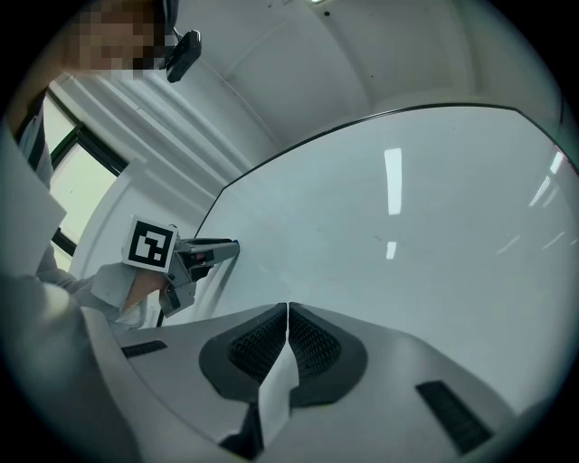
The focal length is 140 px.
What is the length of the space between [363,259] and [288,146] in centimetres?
236.9

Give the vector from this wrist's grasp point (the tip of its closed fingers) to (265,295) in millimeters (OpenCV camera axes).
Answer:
(-25, 33, 73)

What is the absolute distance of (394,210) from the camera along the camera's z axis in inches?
5.24

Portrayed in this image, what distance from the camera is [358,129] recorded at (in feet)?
0.857

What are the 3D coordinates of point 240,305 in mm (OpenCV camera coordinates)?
(-77, 114, 196)

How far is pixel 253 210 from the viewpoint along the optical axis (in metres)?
0.331

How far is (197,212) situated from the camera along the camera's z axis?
1.103 meters

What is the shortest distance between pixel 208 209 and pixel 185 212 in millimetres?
222

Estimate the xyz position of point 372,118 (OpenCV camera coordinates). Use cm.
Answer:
(21.4, -29.3, 25.6)

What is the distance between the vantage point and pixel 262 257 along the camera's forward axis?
22.3 centimetres

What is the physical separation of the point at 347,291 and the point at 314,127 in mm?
2218

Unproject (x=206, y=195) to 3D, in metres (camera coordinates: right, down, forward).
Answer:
(-0.782, -0.360, 1.170)

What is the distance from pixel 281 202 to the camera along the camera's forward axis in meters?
0.276

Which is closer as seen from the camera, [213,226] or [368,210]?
[368,210]

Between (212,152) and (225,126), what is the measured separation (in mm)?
695

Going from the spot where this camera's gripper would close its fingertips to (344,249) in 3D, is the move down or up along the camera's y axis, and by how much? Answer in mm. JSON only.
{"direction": "up", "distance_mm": 35}

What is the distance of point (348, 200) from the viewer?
0.180 m

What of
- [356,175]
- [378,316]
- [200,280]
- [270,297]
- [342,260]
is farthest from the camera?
[200,280]

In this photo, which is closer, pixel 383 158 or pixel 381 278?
pixel 381 278

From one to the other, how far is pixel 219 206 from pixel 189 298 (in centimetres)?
46.7

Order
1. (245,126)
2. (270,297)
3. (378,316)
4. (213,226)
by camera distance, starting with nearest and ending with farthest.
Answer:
(378,316)
(270,297)
(213,226)
(245,126)

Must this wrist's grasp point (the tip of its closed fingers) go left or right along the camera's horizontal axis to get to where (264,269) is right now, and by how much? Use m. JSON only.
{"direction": "left", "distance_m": 0.030}

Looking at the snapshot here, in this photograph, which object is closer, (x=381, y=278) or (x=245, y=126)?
(x=381, y=278)

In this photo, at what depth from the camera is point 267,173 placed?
0.419 metres

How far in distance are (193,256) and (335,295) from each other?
0.210 m

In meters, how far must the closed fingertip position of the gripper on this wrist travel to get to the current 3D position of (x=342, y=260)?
0.079

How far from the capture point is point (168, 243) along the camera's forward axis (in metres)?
0.144
